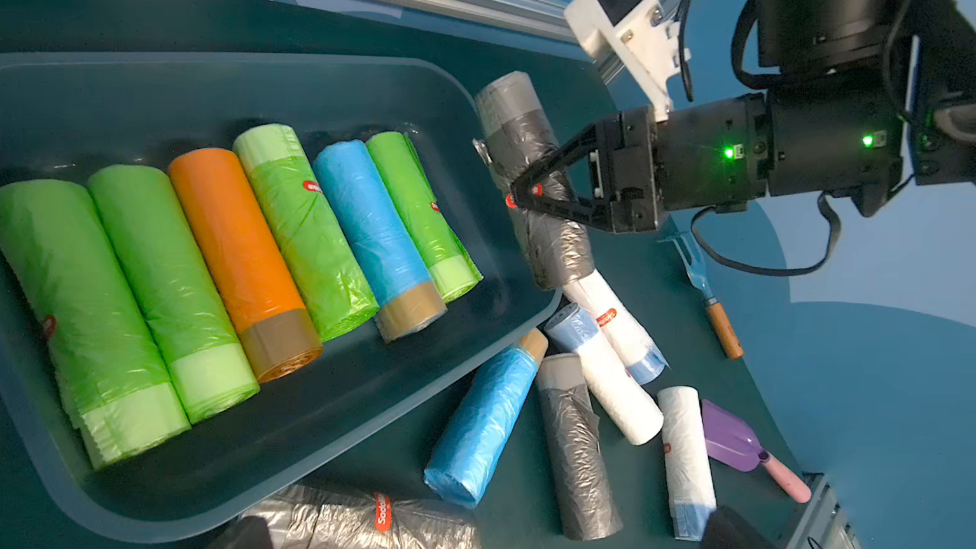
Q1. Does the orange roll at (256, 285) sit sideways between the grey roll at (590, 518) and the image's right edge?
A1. no

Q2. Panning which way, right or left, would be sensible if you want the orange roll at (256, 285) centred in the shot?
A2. left

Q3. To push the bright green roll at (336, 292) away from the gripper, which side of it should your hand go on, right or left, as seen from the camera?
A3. right

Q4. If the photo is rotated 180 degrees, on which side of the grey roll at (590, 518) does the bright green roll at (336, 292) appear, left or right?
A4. right

